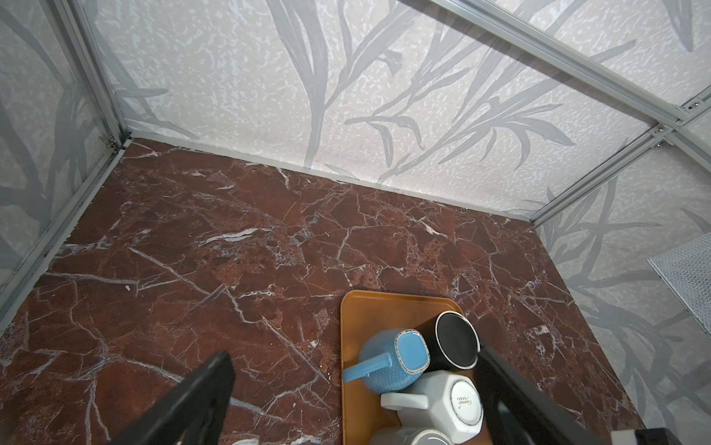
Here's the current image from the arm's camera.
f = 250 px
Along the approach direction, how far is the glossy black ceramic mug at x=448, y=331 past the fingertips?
21.3 cm

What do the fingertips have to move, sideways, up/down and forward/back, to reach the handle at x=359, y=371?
Right 1.0 cm; down 23.8 cm; forward 15.9 cm

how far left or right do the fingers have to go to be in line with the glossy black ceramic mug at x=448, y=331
Right 15.0 cm

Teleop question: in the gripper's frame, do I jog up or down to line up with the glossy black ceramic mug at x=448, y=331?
Down

